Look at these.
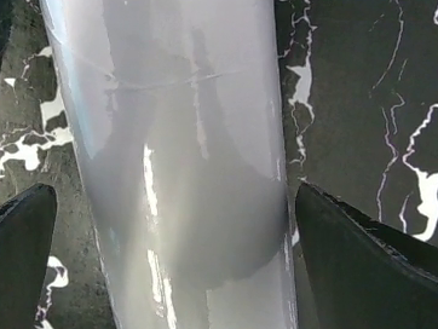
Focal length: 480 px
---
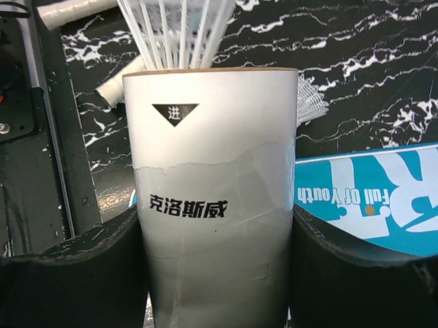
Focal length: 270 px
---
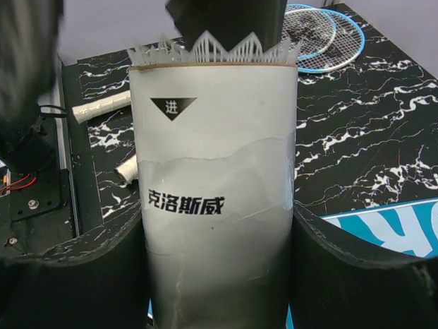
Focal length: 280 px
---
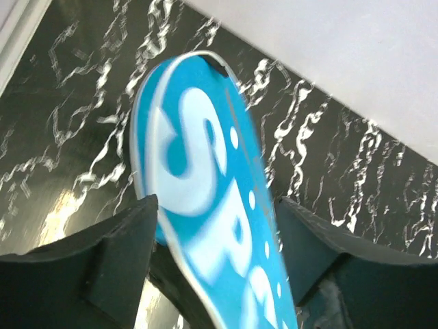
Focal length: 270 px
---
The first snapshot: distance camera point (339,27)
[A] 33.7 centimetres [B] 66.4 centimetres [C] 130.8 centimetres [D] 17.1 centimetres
[D]
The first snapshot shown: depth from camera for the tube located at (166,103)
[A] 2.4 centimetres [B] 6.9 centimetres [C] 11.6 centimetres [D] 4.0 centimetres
[C]
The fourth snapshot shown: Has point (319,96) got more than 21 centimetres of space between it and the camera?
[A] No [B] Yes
[B]
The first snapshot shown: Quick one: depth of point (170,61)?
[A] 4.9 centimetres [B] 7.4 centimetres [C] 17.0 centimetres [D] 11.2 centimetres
[D]
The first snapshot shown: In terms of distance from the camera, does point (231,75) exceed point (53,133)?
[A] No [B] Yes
[A]
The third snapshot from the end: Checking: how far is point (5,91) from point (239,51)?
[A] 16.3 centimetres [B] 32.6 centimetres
[B]
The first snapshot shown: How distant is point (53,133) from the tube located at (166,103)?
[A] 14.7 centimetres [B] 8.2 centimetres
[B]
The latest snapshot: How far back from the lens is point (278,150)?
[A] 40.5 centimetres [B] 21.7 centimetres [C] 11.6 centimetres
[A]
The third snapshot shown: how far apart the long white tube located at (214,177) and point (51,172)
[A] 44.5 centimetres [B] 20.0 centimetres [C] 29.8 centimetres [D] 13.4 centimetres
[A]
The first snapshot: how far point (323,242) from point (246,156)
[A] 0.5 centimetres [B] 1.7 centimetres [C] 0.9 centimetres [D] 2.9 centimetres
[D]
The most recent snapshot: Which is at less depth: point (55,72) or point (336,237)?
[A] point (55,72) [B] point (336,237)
[B]
